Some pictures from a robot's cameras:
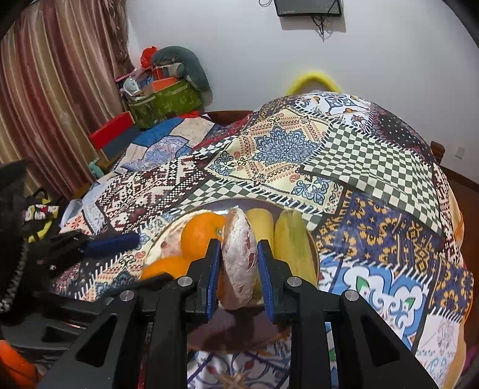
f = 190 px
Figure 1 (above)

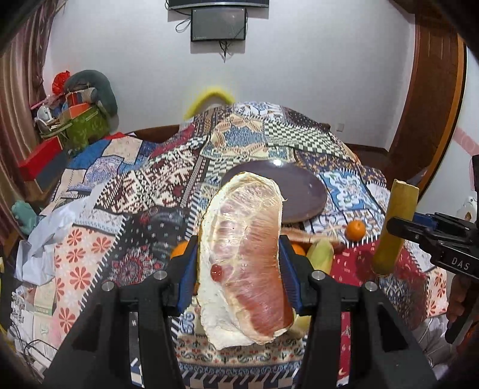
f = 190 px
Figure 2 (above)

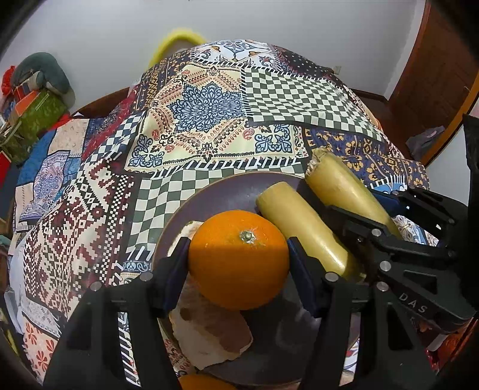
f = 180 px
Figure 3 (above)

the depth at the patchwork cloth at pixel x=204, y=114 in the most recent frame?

The depth is 26 cm.

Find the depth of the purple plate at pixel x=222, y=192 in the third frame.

Around 17 cm.

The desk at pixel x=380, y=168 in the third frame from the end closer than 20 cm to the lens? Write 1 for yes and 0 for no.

0

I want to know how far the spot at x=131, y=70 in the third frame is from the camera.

I'd estimate 88 cm.

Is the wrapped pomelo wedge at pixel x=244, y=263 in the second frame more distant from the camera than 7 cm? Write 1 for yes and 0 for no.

1

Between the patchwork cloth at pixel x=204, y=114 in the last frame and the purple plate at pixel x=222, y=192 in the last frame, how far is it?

Just about 16 cm.

